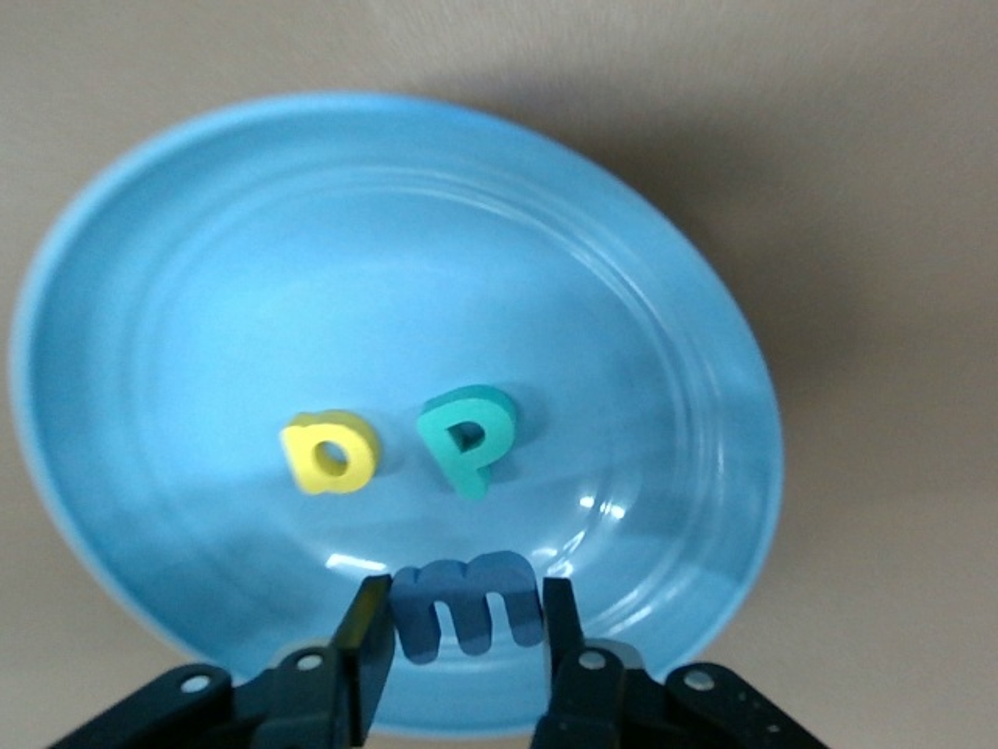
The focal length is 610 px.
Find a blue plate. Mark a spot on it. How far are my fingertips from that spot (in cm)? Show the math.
Where the fingertips would meet: pixel (465, 609), depth ≈ 16.4 cm
Blue plate: pixel (187, 281), depth ≈ 15.1 cm
Ahead = object depth - fingertip depth = 15.1 - 16.4 = -1.3 cm
Right of the fingertips ≈ -6.9 cm
Down from the fingertips ≈ -8.7 cm
Distance = √(ahead² + right² + down²) = √((-1.3)² + (-6.9)² + (-8.7)²) = 11.2 cm
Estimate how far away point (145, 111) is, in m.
0.143
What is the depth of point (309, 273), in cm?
15.1
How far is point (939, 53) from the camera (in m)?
0.126
